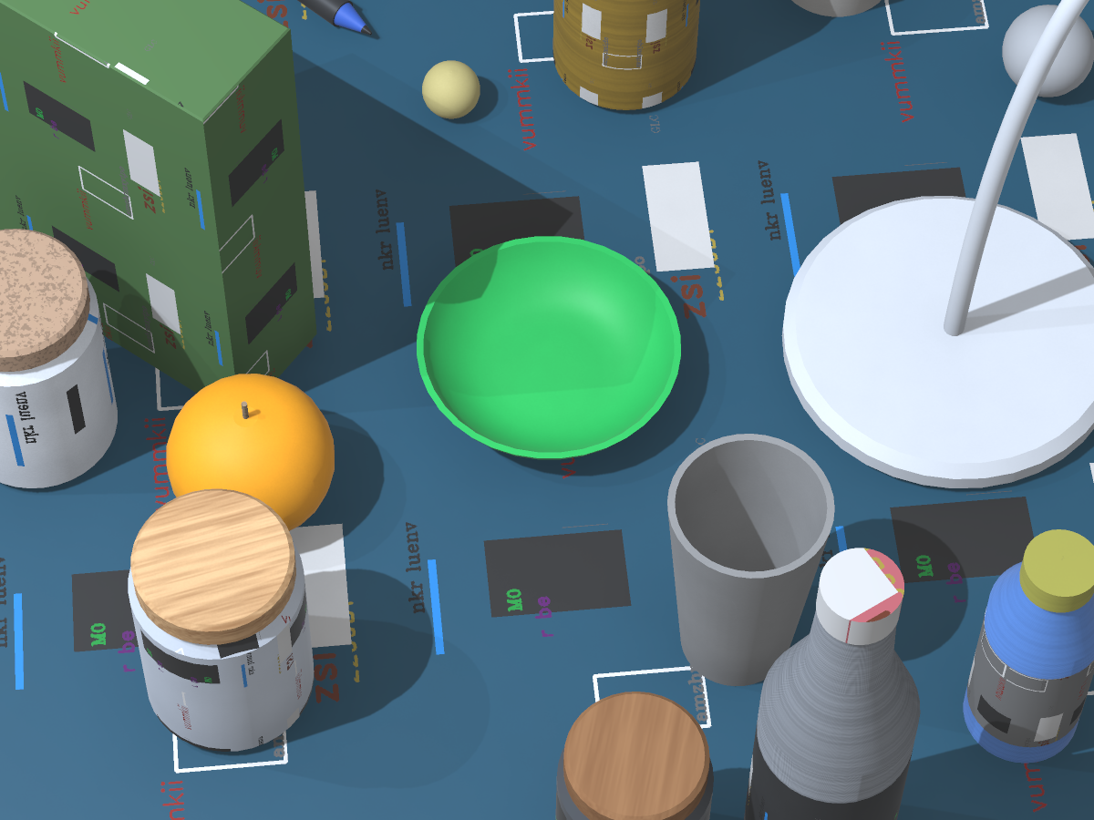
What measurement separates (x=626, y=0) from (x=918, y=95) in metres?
0.165

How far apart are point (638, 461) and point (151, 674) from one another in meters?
0.245

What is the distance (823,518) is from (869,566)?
157 millimetres

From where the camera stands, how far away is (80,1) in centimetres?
136.0

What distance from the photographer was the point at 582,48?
5.167 feet

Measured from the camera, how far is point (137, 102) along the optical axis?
53.24 inches

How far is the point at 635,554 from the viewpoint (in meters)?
1.485

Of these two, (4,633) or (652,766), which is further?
(4,633)

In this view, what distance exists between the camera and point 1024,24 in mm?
1591

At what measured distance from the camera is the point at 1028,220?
1.557m

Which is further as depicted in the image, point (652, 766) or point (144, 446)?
point (144, 446)

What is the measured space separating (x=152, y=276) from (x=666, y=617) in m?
0.262

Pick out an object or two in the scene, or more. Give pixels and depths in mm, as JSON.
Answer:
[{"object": "bowl", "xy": [548, 347], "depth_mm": 1536}, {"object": "jar", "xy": [221, 620], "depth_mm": 1344}]

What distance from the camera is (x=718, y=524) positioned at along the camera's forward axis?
4.688ft

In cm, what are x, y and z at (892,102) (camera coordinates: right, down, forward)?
(16.2, -14.4, 161.4)

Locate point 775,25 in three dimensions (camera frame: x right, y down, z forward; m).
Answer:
(0.108, -0.183, 1.638)

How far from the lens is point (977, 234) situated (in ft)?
4.788

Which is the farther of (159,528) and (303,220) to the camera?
(303,220)
